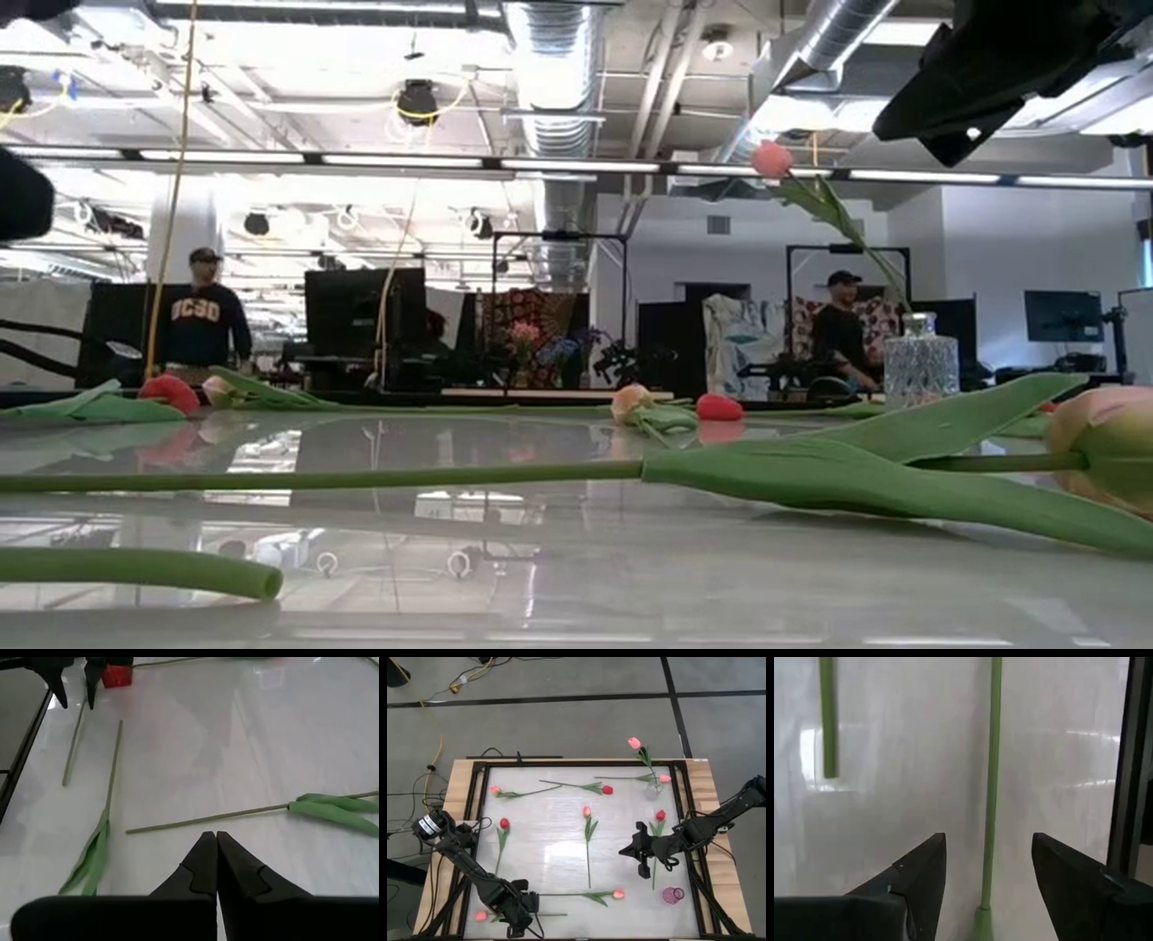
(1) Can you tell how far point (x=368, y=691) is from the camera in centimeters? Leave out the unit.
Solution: 38.5
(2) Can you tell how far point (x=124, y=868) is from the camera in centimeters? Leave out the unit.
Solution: 27.2
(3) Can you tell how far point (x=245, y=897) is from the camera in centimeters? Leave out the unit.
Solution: 6.1
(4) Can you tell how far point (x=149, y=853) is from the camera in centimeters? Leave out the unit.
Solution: 27.8
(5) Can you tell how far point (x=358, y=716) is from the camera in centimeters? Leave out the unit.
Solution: 35.9
